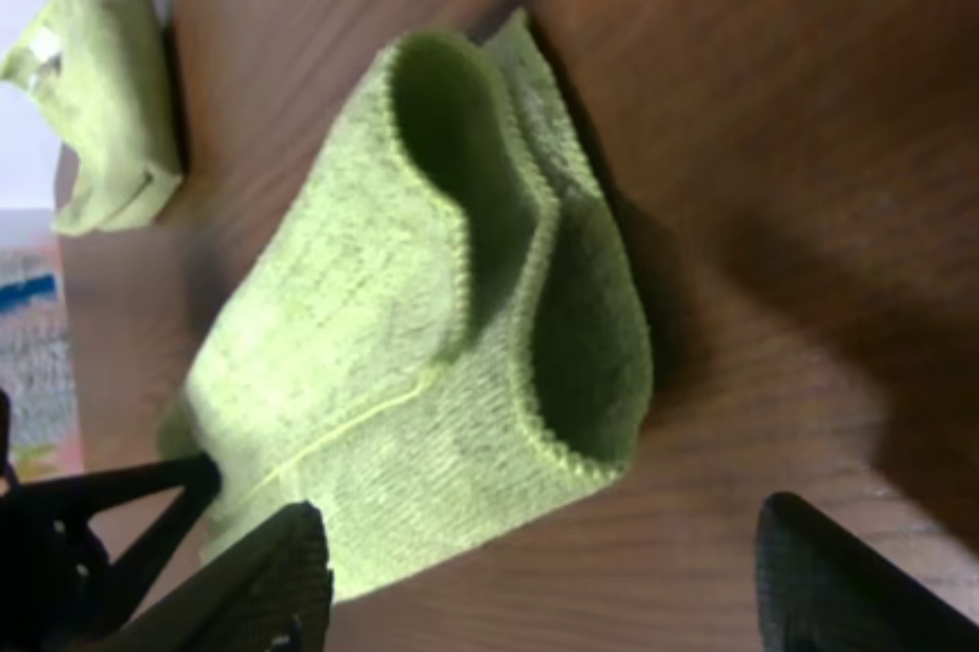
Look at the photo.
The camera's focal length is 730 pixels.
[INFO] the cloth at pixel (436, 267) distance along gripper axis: 6.5 cm.
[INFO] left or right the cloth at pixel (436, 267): Left.
